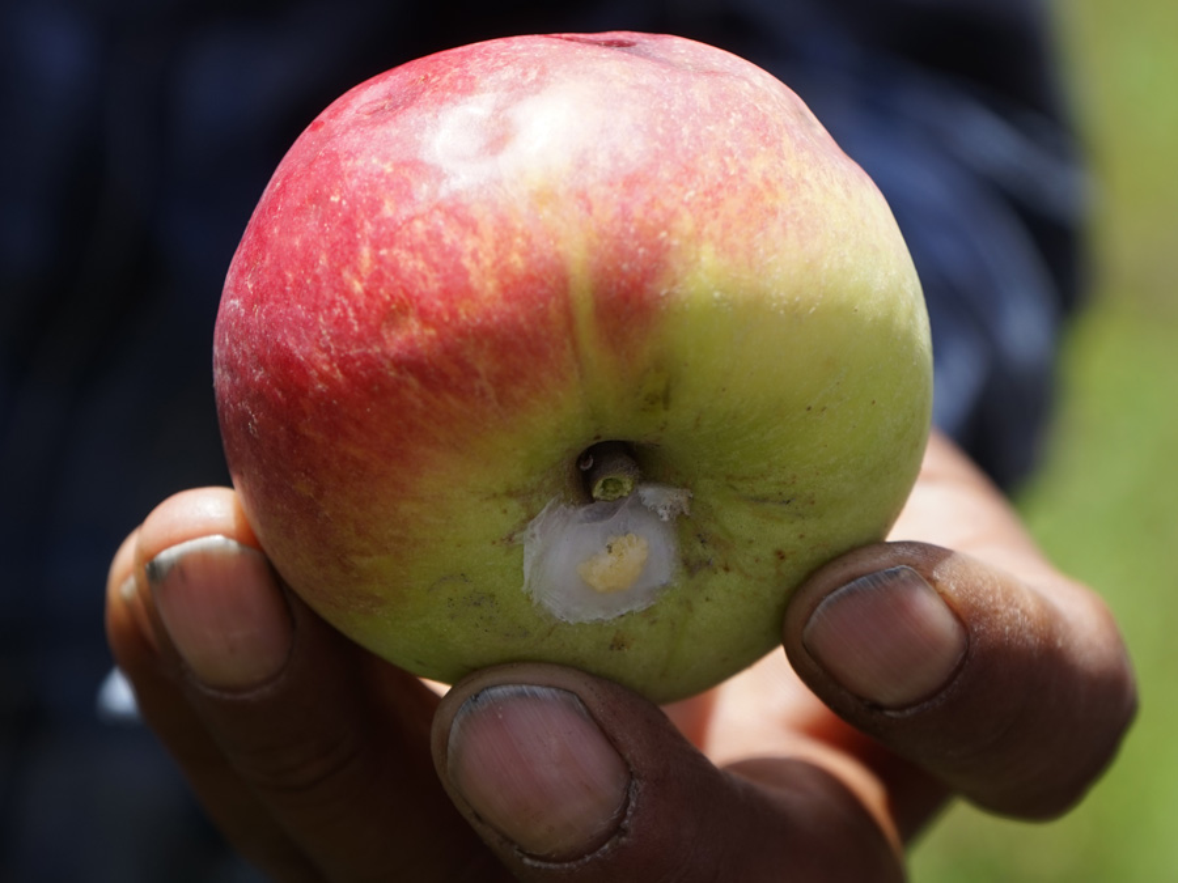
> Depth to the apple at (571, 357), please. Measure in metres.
0.169 m
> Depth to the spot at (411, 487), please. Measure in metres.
0.173 m
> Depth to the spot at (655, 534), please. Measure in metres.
0.188 m
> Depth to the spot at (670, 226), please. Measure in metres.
0.168 m
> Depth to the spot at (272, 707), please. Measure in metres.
0.203 m
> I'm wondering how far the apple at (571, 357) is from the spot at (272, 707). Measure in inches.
2.4 in
